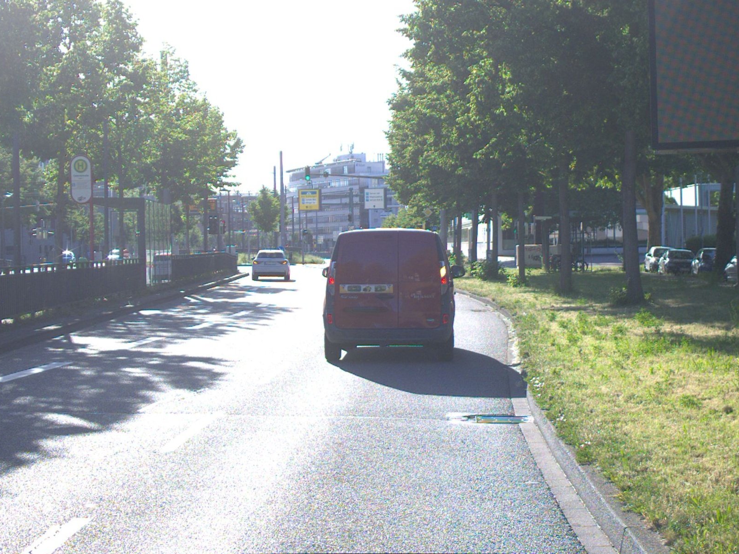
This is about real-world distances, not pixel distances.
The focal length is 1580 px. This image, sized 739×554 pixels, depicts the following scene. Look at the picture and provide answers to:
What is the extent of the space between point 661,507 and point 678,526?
0.63 metres

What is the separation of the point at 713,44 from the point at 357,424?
294 inches

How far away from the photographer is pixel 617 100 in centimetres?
3530

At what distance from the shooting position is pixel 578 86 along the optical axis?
35.7 metres

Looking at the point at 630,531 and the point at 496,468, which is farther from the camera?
the point at 496,468

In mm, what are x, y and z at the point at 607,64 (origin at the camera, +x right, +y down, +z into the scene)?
(5158, -4574, 34276)

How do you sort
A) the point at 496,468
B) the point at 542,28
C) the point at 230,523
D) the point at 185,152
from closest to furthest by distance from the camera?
1. the point at 230,523
2. the point at 496,468
3. the point at 542,28
4. the point at 185,152

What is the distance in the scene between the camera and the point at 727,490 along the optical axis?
9257 millimetres

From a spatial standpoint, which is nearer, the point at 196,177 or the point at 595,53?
the point at 595,53

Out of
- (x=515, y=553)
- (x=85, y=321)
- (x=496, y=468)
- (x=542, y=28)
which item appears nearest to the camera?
(x=515, y=553)

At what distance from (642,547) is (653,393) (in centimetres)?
682

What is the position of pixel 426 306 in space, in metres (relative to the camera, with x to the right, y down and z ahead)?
(0.73, 0.37, 20.28)

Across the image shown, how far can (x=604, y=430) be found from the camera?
39.7ft

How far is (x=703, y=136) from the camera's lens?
1899 cm

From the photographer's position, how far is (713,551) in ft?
24.2

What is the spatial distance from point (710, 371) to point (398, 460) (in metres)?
5.49

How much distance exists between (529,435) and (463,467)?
7.74ft

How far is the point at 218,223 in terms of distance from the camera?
7416 centimetres

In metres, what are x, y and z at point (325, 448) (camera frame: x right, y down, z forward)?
(-0.35, 1.35, 12.58)

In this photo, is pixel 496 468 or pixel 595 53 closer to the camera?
pixel 496 468

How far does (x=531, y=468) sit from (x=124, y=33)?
24337 mm

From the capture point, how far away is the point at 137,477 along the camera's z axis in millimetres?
10862

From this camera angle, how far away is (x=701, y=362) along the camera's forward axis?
58.4ft
